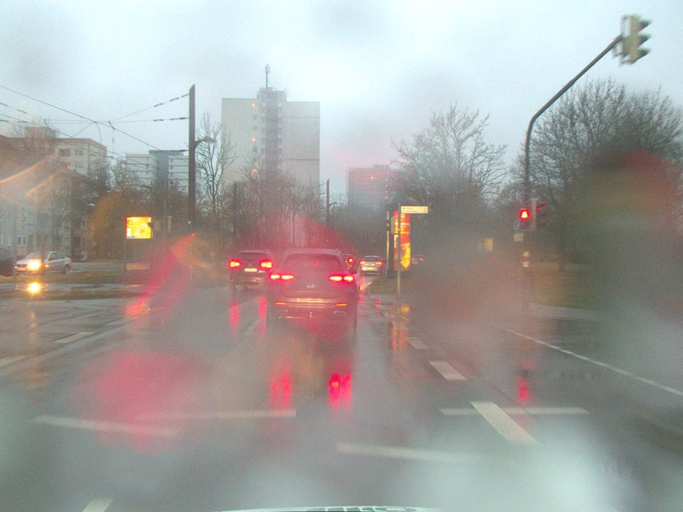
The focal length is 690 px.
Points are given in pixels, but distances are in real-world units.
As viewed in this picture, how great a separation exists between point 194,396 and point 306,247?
5.97 metres

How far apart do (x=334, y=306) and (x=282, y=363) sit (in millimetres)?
1404

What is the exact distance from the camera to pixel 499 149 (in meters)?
43.0

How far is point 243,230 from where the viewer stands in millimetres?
12960

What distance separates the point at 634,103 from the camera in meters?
35.6

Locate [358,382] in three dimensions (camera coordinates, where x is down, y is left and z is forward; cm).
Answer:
(226, -31, 1297)

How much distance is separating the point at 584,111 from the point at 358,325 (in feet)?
120

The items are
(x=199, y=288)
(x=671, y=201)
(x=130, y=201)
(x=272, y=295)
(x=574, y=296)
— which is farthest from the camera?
(x=130, y=201)

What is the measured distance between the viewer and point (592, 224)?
47237mm

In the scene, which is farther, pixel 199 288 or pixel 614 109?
pixel 614 109

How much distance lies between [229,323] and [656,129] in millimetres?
28400

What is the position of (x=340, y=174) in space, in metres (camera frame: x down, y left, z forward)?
(-2.93, 0.03, 26.13)

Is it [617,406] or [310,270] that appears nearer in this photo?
[617,406]

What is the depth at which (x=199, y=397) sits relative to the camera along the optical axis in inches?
290

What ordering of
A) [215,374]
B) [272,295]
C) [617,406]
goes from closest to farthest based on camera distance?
1. [617,406]
2. [215,374]
3. [272,295]

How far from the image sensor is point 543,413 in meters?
6.86

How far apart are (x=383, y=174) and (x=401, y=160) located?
0.86m

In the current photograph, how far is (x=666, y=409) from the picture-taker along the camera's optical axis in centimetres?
638

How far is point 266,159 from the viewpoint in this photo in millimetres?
45585

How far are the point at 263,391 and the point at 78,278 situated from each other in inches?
1052

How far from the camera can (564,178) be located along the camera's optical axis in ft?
149

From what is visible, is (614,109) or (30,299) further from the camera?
(614,109)

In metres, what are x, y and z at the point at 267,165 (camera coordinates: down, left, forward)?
(-5.81, 4.94, 46.10)
